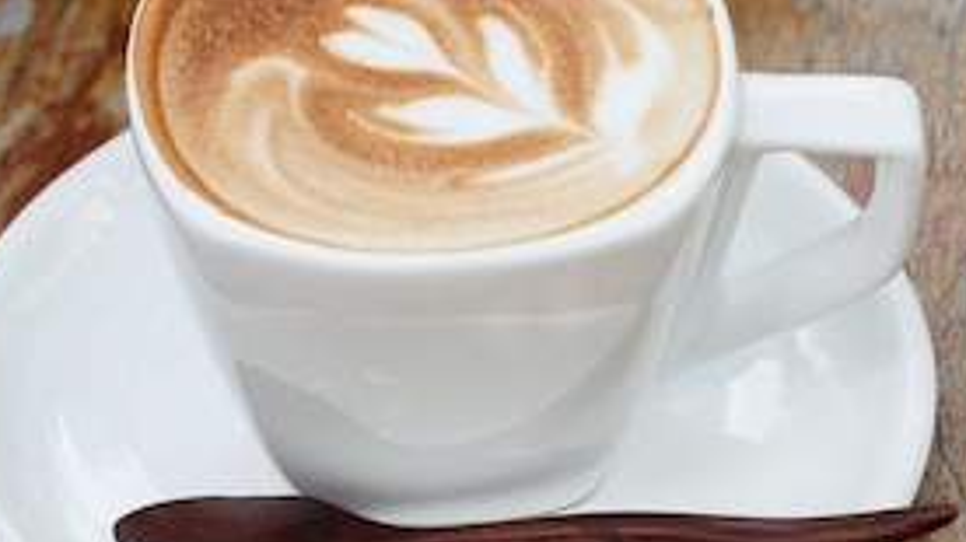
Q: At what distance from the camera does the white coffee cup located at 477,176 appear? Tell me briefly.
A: In camera coordinates, the white coffee cup located at 477,176 has a depth of 0.629 m.
